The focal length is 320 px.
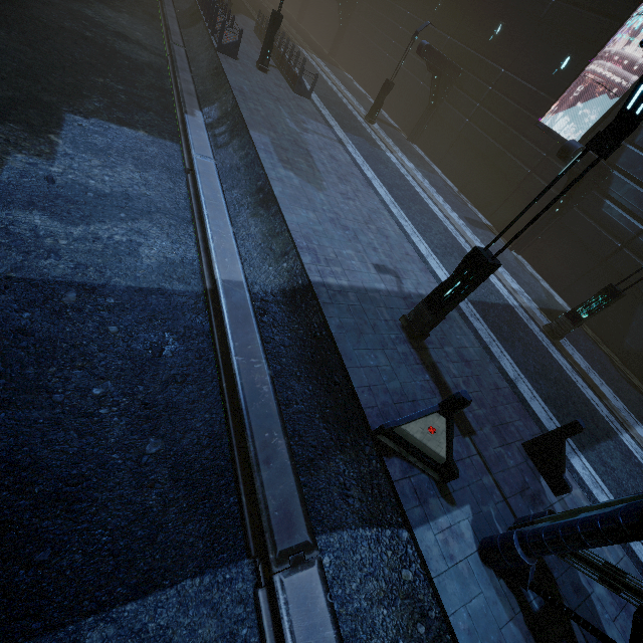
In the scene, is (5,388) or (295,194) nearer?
(5,388)

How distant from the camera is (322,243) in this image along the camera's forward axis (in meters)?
8.70

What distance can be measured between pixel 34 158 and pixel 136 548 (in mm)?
8578

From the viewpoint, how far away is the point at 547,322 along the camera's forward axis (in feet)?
42.0

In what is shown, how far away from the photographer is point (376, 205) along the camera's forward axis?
12.4m

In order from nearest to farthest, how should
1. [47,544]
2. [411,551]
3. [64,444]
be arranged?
[47,544]
[64,444]
[411,551]

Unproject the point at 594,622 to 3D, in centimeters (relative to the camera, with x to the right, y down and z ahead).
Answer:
(434, 479, 512)

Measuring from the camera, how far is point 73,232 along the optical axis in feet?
21.7

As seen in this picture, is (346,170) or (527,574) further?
(346,170)

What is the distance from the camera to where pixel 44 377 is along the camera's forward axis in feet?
15.7

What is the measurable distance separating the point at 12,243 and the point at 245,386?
507cm

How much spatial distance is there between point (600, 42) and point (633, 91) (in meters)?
16.5

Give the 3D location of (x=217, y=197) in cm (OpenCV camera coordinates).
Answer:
(-274, -327, 848)

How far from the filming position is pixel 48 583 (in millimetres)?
3562

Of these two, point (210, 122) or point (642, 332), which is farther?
point (642, 332)

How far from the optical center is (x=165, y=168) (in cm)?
951

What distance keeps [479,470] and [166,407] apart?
577cm

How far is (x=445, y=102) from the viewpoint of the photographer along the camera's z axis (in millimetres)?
21766

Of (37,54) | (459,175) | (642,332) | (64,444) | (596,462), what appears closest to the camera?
(64,444)

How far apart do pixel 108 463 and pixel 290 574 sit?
2.88 meters

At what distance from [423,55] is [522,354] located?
19.3 meters

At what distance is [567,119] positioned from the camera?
15789mm

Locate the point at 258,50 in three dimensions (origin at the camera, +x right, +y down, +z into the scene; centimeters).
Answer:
(-389, -1679, 1994)
